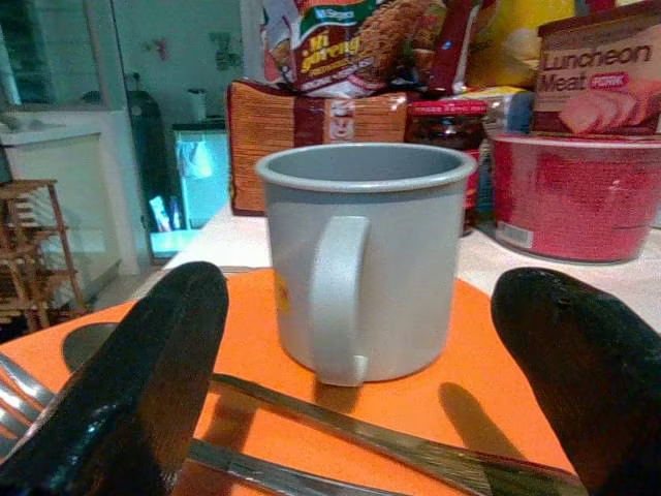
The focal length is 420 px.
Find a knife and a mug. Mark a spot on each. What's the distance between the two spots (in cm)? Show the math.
Knife: at (101, 424), depth ≈ 5.3 cm
Mug: at (366, 216), depth ≈ 12.9 cm
Offset across the image ≈ 5.1 cm
Depth offset = 12.9 - 5.3 = 7.6 cm
Distance = sqrt(offset across the image^2 + depth offset^2) = sqrt(5.1^2 + 7.6^2) = 9.2 cm
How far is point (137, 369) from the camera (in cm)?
6.1
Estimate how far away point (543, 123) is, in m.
0.308
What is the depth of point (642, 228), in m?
0.272
